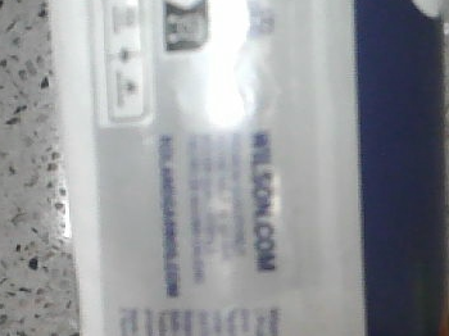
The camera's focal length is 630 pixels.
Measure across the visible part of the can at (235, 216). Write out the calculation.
Physical span ≈ 5.1 cm
Opposite edges: (71, 220), (443, 212)
Span in pixels = √((443 - 71)² + (220 - 212)²) = 372 px
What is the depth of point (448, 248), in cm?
16.6
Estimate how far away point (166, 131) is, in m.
0.076
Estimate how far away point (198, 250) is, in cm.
7.8
